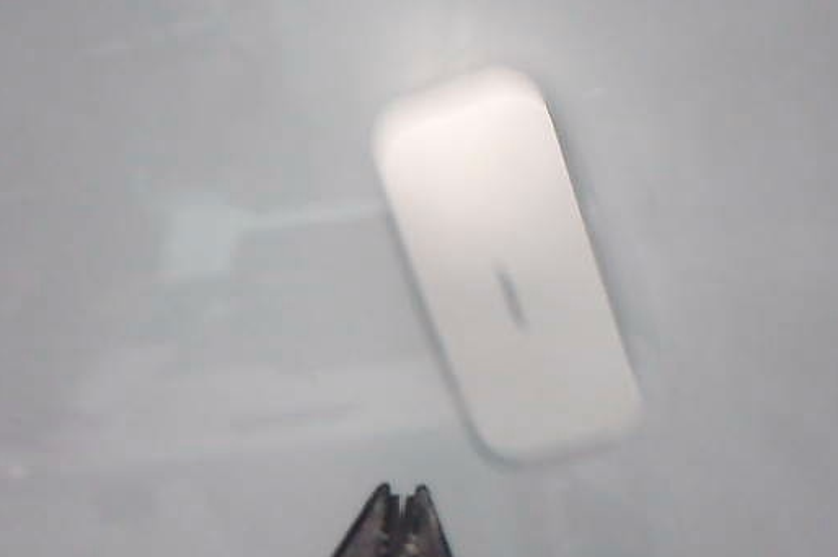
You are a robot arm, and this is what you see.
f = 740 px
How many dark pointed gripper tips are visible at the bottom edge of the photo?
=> There are two dark gripper tips.
Quick one: lateral offset from the jaws to the spot at (506, 263)?
=> Right 1.7 centimetres.
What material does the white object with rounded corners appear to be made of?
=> Plastic
Let me know the depth of the spot at (506, 263).
=> Approximately 26.7 centimetres.
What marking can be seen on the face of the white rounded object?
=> It has a single short, dark, narrow line on it.
